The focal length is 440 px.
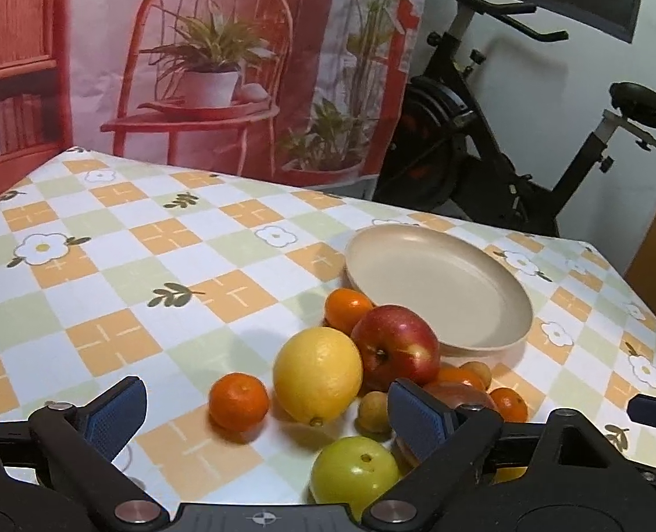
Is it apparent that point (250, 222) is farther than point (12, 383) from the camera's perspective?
Yes

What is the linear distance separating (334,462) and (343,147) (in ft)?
3.911

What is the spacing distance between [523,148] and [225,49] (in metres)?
1.125

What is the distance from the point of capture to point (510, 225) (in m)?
1.325

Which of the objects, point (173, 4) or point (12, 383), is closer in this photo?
point (12, 383)

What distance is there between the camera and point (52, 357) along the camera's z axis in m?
0.255

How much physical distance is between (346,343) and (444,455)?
0.189 metres

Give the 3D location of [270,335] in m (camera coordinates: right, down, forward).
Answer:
(-0.044, 0.053, 0.331)

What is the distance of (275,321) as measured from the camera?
13.63 inches

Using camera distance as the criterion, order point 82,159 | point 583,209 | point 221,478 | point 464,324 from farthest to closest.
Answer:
point 583,209 > point 82,159 > point 464,324 > point 221,478

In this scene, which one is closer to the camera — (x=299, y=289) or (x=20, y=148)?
(x=299, y=289)

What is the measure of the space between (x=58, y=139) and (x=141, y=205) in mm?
413

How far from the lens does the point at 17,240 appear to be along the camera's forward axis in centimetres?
34.6

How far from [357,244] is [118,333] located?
0.241 m

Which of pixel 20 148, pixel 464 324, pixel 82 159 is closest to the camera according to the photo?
pixel 464 324

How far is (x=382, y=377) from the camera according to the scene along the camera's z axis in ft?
0.931

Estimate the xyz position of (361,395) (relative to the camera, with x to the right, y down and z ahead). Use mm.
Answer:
(25, 91, 298)

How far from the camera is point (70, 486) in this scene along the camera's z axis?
0.061m

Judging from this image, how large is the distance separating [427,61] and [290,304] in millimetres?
1342

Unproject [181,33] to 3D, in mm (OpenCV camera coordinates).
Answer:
(-279, -476, 756)

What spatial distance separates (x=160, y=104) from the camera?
0.816m

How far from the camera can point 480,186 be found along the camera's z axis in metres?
1.383

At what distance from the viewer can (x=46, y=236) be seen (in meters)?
0.363
